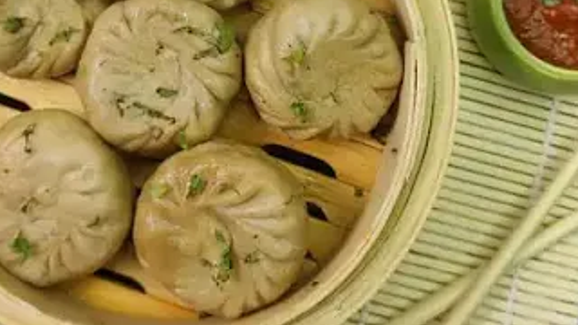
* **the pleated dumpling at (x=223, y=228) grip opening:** 6cm
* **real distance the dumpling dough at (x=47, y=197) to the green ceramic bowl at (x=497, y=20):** 16cm
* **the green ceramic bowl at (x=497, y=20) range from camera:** 60cm
